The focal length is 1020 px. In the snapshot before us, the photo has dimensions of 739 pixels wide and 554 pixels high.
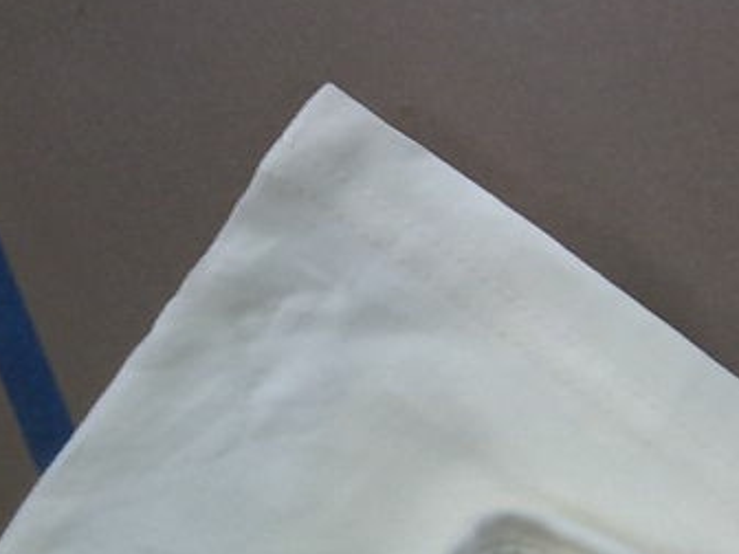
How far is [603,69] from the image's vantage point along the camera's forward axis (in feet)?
0.651

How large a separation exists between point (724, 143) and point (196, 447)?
4.61 inches

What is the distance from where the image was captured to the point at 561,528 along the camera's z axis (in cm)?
17.7

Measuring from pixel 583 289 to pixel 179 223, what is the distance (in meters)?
0.080

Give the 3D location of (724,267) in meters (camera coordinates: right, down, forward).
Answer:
(0.068, -0.002, 0.194)

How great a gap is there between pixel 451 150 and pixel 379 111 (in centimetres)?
1.7

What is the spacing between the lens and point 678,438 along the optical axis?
18.2cm

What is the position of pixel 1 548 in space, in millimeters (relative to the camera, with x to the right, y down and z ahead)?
(-70, 52, 196)

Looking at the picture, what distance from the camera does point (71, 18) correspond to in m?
0.207

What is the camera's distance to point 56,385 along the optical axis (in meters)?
0.202

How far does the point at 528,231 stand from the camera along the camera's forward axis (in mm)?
189

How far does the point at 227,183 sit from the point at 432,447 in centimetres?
6.6

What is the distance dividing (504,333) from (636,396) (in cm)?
2.6

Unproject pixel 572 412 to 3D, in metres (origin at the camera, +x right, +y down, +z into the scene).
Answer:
(0.037, 0.025, 0.185)

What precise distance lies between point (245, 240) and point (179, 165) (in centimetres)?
2.2

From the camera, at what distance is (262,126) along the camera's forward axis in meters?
0.203

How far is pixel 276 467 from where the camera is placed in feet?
0.631

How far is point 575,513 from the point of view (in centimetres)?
18.3
